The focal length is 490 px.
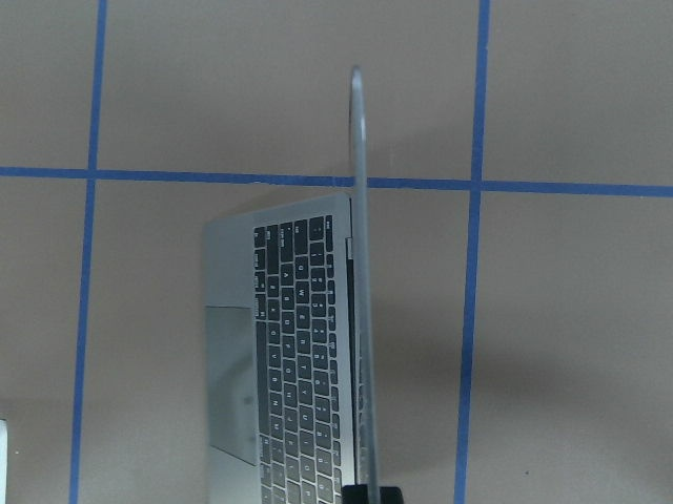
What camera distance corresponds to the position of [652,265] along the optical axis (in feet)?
1.459

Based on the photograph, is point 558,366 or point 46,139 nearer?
point 558,366

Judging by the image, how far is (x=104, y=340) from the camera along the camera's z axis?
0.523 metres

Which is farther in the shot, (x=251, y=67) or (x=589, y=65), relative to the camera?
(x=251, y=67)

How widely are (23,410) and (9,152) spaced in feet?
0.942

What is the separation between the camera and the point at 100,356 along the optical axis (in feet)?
1.717

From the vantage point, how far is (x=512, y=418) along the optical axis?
458 millimetres

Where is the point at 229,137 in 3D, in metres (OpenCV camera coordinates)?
(-0.111, -0.122, 0.507)

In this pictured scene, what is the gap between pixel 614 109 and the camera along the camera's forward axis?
45.2cm

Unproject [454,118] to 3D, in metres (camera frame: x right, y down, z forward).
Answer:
(0.115, -0.132, 0.474)

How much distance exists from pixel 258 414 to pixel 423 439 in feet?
0.532

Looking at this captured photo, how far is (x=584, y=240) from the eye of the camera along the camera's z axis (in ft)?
1.489

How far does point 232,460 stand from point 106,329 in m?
0.193

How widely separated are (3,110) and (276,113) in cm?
31.9

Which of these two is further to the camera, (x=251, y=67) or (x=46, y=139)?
(x=46, y=139)

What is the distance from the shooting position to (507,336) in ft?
1.511

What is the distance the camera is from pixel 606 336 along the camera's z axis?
0.449 metres

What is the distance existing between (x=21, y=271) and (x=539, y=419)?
563 millimetres

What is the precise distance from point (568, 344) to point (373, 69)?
0.324 metres

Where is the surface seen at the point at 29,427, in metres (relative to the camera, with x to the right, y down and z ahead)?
(-0.335, 0.191, 0.531)

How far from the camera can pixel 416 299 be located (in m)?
0.473
